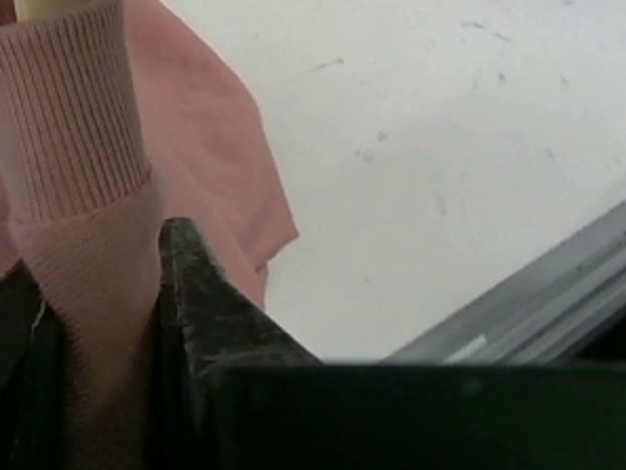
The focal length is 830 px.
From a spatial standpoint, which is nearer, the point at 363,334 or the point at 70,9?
the point at 70,9

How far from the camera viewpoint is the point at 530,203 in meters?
0.53

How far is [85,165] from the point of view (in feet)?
0.31

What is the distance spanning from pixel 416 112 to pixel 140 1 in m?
0.18

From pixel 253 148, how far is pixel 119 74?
0.32 m

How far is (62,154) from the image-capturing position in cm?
9.4

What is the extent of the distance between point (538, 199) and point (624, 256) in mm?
76

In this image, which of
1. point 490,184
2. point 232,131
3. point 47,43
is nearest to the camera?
point 47,43

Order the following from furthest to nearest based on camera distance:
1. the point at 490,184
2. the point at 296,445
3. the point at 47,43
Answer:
the point at 490,184
the point at 47,43
the point at 296,445

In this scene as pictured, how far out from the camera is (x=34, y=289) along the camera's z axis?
0.10 meters

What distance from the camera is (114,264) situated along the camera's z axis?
0.10m

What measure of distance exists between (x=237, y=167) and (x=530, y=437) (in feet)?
1.24

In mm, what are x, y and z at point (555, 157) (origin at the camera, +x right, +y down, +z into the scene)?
(148, -50, 545)

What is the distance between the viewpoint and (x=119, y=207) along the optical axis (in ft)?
0.32

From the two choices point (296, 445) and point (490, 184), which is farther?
point (490, 184)

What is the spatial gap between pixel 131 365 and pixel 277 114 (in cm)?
37.2

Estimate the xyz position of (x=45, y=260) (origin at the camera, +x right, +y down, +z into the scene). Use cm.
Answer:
(-3.2, 0.3, 9.7)

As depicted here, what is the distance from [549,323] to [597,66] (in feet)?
0.57

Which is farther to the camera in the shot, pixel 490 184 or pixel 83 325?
pixel 490 184

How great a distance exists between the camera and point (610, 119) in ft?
1.88

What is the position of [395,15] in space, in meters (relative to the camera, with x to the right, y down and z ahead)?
(0.048, -0.129, 0.492)

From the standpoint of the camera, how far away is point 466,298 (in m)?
0.50

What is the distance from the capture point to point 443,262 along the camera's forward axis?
1.617 ft
